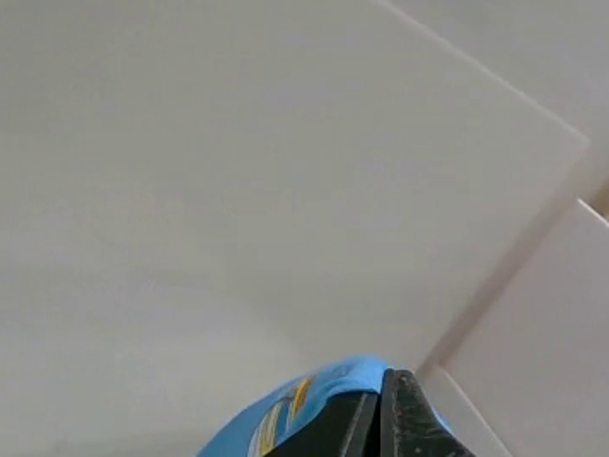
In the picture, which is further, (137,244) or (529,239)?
(529,239)

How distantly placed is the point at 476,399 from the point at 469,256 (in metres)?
0.247

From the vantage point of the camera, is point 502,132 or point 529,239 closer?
point 502,132

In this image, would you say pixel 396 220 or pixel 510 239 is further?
pixel 510 239

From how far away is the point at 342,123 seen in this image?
0.557 m

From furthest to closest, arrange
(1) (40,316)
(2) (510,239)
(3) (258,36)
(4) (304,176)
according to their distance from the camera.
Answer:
(2) (510,239), (4) (304,176), (1) (40,316), (3) (258,36)

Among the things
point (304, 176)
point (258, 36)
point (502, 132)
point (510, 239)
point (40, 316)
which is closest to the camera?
point (258, 36)

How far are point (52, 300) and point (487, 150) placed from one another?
0.440m

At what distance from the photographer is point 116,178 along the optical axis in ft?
1.565

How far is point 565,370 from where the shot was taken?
0.858 m

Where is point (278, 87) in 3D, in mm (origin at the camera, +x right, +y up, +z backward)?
(-16, 99, -498)

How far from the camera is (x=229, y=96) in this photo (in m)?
0.480

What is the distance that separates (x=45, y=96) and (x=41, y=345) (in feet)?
0.719

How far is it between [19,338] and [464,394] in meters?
0.652

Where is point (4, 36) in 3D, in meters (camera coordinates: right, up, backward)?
(-0.152, 0.097, -0.381)

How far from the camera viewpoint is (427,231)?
74.3 centimetres

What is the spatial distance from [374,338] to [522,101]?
1.150 feet

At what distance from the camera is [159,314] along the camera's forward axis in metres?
0.595

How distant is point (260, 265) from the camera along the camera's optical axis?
623 mm

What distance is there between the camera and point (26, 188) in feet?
1.468

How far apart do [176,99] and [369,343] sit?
48.2cm

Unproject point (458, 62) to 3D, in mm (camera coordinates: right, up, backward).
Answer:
(135, 145, -588)

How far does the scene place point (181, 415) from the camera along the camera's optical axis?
2.367ft
